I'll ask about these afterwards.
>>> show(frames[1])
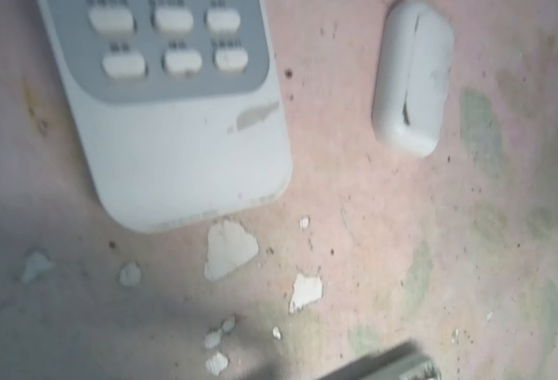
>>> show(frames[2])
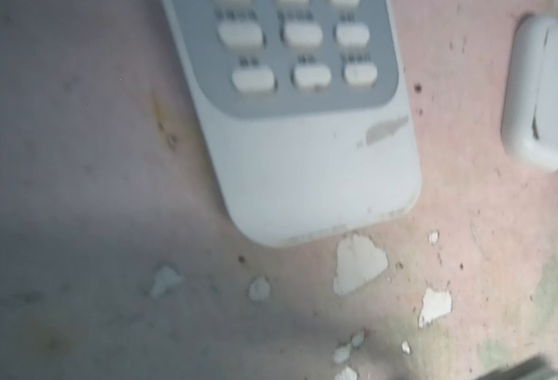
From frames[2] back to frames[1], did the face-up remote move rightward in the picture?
no

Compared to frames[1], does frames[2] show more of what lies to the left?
yes

